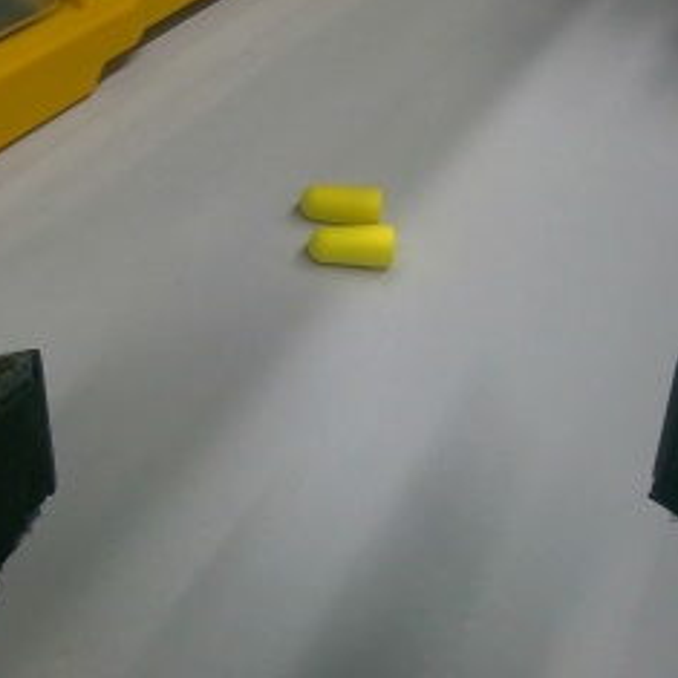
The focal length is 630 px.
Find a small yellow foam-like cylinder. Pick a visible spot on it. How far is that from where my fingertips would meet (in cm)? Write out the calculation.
Where the fingertips would meet: at (350, 373), depth ≈ 11.4 cm
Small yellow foam-like cylinder: at (353, 246), depth ≈ 18.2 cm
Ahead = object depth − fingertip depth = 18.2 − 11.4 = 6.8 cm
Right of the fingertips ≈ 0.7 cm
Down from the fingertips ≈ -3.2 cm
Total distance = √(ahead² + right² + down²) = √(6.8² + 0.7² + (-3.2)²) = 7.5 cm
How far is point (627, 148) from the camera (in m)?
0.235
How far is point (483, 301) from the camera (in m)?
0.187
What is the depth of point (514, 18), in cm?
28.4
